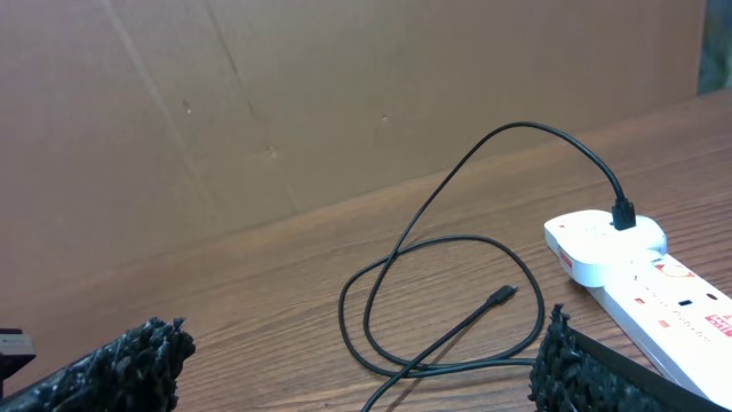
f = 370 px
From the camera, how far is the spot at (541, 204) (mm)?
444
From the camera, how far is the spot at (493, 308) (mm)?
330
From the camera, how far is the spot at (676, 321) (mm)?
240
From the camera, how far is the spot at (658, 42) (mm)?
539
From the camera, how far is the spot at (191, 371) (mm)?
383
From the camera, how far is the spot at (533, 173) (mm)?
517
